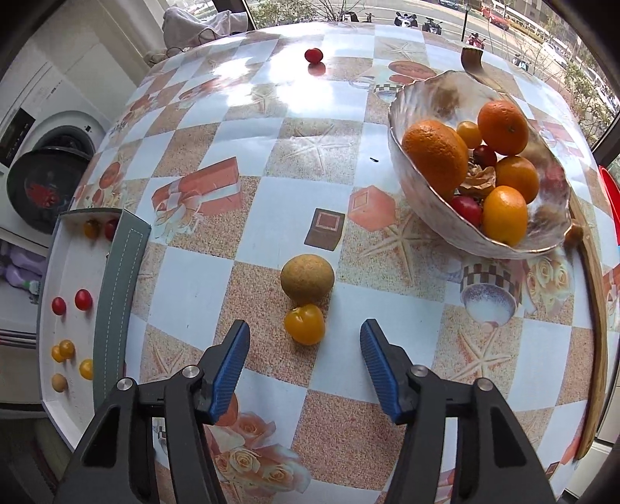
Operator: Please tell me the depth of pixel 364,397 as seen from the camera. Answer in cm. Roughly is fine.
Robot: 12 centimeters
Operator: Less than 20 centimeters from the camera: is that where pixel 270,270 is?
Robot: Yep
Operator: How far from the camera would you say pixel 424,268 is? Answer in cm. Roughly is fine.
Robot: 13 centimeters
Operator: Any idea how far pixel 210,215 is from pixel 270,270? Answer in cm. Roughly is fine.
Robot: 7 centimeters
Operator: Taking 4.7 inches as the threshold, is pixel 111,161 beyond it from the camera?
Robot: Yep
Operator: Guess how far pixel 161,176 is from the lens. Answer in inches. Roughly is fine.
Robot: 8 inches
